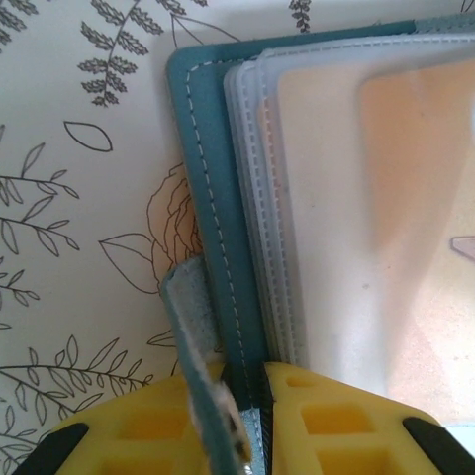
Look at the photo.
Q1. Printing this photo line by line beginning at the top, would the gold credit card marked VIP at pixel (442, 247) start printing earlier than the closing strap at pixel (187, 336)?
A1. yes

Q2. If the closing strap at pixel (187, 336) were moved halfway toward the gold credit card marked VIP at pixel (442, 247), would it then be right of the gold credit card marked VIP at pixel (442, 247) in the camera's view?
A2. no

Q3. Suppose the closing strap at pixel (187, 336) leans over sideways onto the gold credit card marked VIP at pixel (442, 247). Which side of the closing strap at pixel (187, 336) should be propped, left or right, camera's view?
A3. right

